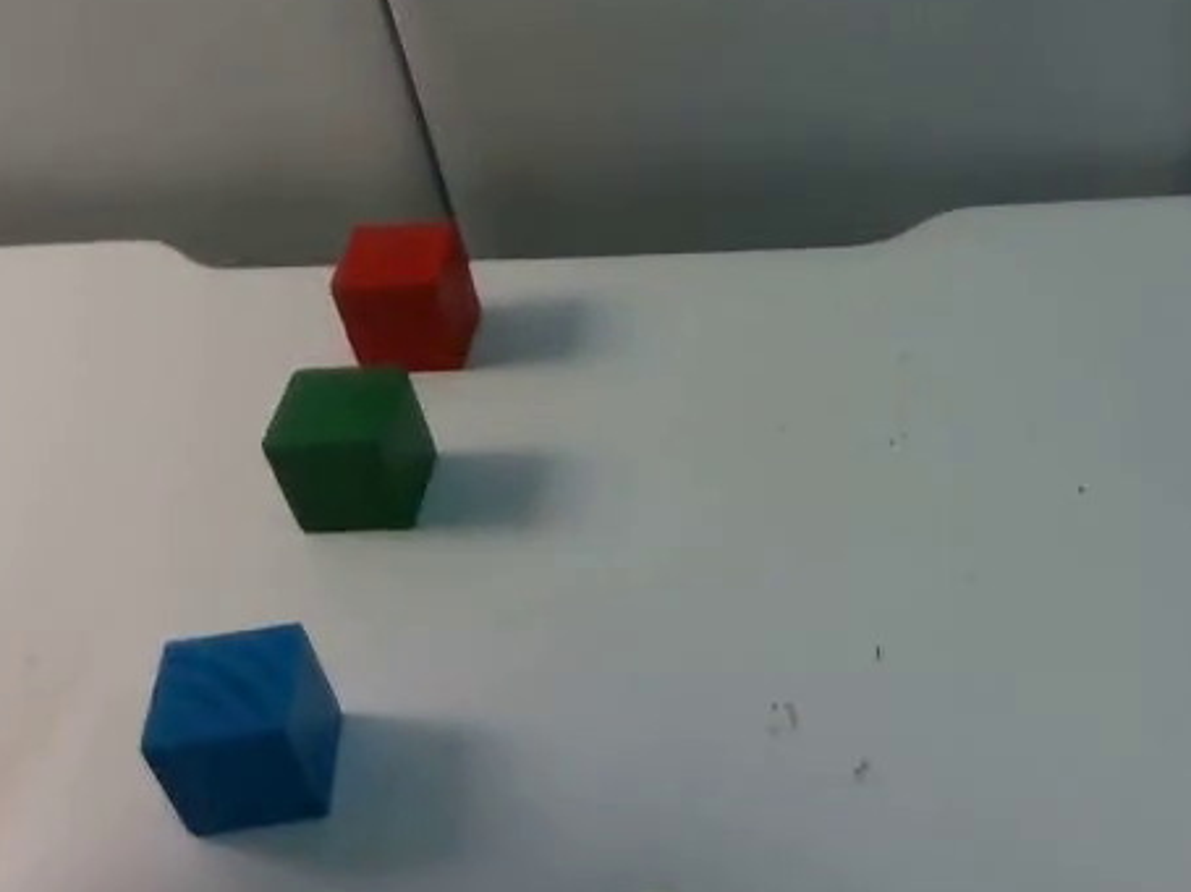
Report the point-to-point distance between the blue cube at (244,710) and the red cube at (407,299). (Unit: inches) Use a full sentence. The straight-line distance between the blue cube at (244,710) and the red cube at (407,299) is 9.9 inches.
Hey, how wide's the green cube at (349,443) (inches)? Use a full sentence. The width of the green cube at (349,443) is 2.8 inches.
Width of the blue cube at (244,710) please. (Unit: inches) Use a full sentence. The real width of the blue cube at (244,710) is roughly 2.7 inches.
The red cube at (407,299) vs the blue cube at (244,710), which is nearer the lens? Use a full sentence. Weighing the red cube at (407,299) against the blue cube at (244,710) for camera distance, the nearer is the blue cube.
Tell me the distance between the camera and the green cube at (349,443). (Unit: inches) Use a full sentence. From the viewpoint of this photo, the green cube at (349,443) is 25.3 inches away.
